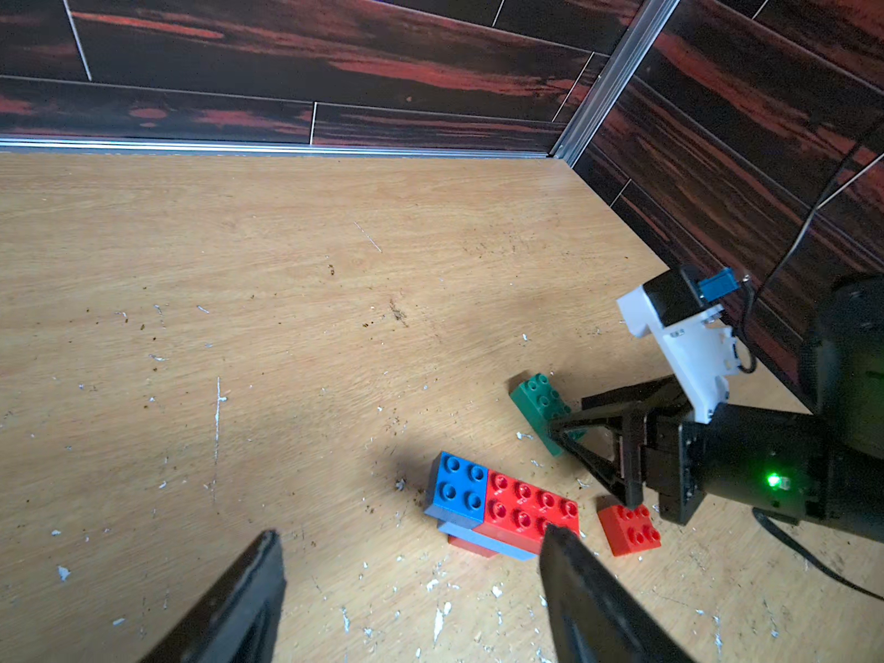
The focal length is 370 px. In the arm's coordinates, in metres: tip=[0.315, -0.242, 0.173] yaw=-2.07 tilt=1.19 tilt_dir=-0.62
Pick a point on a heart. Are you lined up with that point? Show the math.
Heart: at (495, 499)
Where the gripper would land if lowered vertically: (320, 616)
Gap right in the picture ≈ 0.089 m
Gap up in the picture ≈ 0.052 m
Picture right, in the arm's axes = (cos(yaw), sin(yaw)) = (cos(-2.07), sin(-2.07)) = (-0.479, -0.878)
Picture up, in the arm's axes = (-sin(yaw), cos(yaw)) = (0.878, -0.479)
Move = gap right · picture right + gap up · picture up = 0.089 · (-0.479, -0.878) + 0.052 · (0.878, -0.479) = (0.003, -0.103) m
Target = tip + move = (0.315, -0.242) + (0.003, -0.103) = (0.318, -0.345) m
Length of the move = √(0.003² + (-0.103)²) = 0.103 m
Lined up (within 0.02 m)? 0.103 ≥ 0.02, so no
